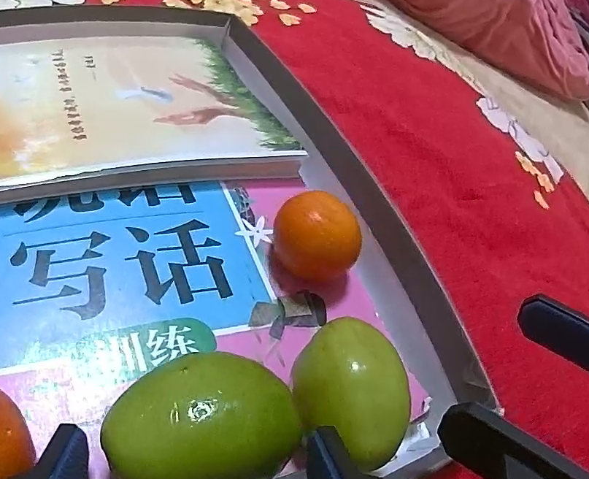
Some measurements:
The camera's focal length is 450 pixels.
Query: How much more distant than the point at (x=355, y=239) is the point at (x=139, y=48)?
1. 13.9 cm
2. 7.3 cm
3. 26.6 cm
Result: 2.
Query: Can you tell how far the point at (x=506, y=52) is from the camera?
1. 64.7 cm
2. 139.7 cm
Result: 1.
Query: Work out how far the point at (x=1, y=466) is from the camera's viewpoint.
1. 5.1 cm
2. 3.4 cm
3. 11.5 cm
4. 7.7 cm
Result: 4.
